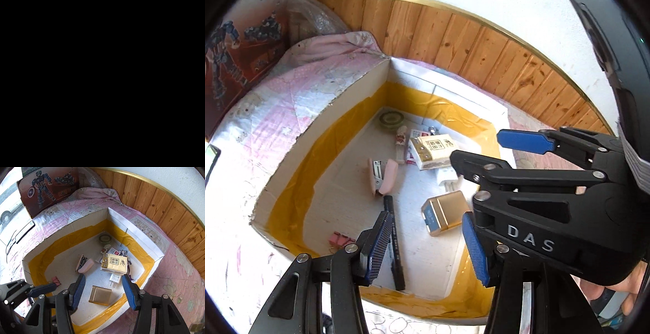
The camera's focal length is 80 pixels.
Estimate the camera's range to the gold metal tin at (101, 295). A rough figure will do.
Close to 187 millimetres.
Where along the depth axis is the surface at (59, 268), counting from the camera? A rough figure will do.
Somewhere near 258 millimetres.
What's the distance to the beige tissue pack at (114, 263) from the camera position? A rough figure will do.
Estimated at 230 millimetres.
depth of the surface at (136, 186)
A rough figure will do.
The surface at (136, 186) sits about 331 millimetres away.
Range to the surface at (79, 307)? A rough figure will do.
Estimated at 202 millimetres.
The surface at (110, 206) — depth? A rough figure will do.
455 millimetres, roughly.
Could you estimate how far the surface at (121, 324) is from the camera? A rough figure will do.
Close to 178 millimetres.
